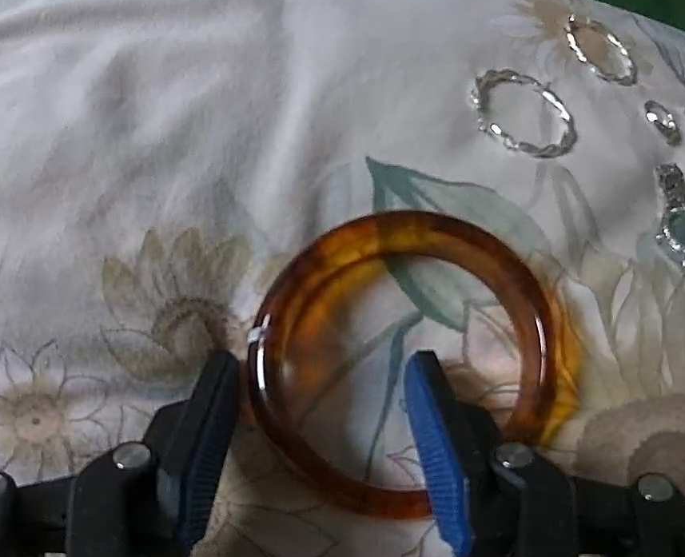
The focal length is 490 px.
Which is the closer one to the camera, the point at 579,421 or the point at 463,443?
the point at 463,443

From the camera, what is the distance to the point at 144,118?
130mm

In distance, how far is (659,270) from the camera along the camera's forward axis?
132 millimetres

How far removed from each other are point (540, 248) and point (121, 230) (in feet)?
0.368

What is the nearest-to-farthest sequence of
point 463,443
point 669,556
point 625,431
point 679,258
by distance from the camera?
point 669,556
point 463,443
point 625,431
point 679,258

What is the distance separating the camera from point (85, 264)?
0.109m

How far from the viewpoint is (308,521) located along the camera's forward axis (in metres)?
0.094

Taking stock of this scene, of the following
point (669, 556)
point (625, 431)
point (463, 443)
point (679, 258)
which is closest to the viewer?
point (669, 556)

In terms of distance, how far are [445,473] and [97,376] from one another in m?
0.075

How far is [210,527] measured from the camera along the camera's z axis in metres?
0.091

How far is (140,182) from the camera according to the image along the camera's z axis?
0.396ft

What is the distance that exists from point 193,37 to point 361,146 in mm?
73

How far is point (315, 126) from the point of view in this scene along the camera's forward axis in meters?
0.137

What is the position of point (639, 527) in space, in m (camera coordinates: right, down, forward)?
(0.047, 0.041, 0.060)

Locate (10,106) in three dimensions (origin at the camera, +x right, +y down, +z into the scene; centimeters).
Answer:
(-10.7, -5.3, 12.5)

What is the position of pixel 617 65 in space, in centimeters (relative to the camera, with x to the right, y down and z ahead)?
(12.7, -9.4, 18.4)

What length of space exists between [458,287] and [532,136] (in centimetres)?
6.6

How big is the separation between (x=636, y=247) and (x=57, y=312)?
0.540 feet

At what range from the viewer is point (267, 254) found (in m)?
0.118

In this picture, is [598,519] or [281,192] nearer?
[598,519]

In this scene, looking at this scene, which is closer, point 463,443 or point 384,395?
point 463,443

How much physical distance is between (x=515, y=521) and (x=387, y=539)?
3.6cm

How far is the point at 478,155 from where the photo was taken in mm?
142
